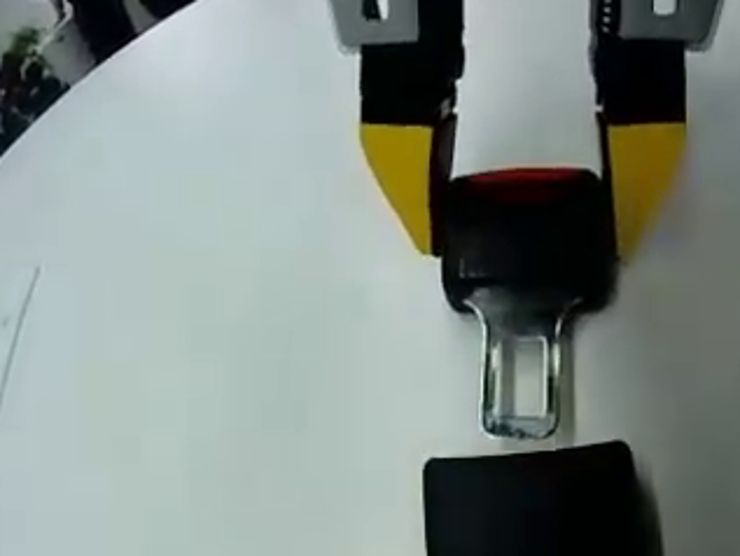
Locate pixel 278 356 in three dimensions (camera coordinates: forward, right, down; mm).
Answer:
(179, -34, 27)

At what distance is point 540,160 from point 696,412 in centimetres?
11.3

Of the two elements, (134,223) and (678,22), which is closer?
(678,22)

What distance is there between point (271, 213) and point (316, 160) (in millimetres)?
33

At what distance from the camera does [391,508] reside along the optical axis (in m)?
0.135

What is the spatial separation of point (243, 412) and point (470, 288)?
92 mm

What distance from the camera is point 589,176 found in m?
0.140

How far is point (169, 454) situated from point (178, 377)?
0.032m

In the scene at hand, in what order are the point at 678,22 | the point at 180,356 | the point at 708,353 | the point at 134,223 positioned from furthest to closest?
the point at 134,223
the point at 180,356
the point at 708,353
the point at 678,22

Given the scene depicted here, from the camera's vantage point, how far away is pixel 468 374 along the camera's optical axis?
14.7 centimetres

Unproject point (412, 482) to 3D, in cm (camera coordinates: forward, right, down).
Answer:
(13.6, 1.1, 5.9)

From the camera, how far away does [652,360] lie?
0.127m

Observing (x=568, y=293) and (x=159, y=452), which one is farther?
(x=159, y=452)

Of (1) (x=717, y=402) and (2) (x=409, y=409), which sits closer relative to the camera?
(1) (x=717, y=402)

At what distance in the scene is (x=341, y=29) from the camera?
0.127 metres

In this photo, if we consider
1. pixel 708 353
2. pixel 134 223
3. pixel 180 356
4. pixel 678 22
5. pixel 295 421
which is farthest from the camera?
pixel 134 223

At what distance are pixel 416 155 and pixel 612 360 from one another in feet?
0.275

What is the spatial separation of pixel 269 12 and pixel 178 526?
0.388 metres

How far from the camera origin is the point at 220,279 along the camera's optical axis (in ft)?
0.702

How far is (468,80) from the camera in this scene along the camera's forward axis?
22.7cm

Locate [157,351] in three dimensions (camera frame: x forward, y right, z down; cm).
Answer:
(20.9, -9.8, 2.6)

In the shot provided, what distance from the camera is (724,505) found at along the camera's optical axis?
0.097 m

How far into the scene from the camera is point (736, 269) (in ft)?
0.429
